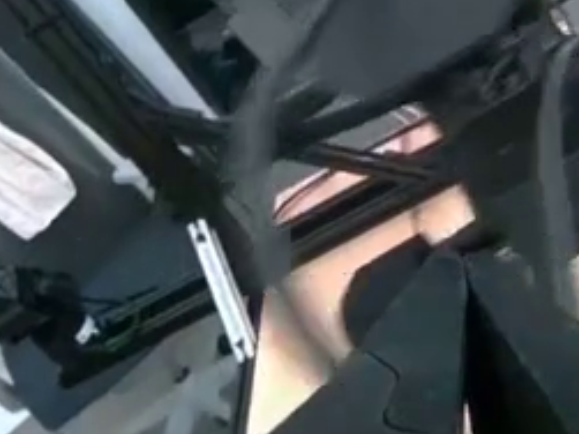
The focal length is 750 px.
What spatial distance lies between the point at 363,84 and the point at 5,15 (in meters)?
0.565

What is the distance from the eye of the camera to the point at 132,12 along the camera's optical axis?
3853mm

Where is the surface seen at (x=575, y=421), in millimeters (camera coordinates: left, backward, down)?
(-23, -60, 17)

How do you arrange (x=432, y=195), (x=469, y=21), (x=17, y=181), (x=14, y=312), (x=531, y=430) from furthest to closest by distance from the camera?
(x=17, y=181) > (x=14, y=312) > (x=432, y=195) > (x=469, y=21) > (x=531, y=430)

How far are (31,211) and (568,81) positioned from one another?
1901 mm

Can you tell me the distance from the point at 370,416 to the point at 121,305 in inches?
37.22

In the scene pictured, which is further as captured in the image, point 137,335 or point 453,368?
point 137,335

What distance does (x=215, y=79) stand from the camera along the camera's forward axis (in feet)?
13.515

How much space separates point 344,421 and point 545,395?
1.8cm

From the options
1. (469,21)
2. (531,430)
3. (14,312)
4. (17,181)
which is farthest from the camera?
(17,181)

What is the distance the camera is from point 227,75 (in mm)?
4117

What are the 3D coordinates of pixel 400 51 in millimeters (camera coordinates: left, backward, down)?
(-36, -233, -53)

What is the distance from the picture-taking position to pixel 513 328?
0.078 m

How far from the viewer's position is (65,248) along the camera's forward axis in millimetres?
2070

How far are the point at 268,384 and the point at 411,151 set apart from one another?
0.314 m

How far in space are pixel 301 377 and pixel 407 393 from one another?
0.640 meters

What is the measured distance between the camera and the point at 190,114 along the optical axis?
768mm

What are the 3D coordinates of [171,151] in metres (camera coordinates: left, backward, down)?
(0.115, -0.778, -0.068)

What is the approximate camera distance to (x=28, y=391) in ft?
5.750

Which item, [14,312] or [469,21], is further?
[14,312]

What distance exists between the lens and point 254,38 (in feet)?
4.819

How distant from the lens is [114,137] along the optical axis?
768mm
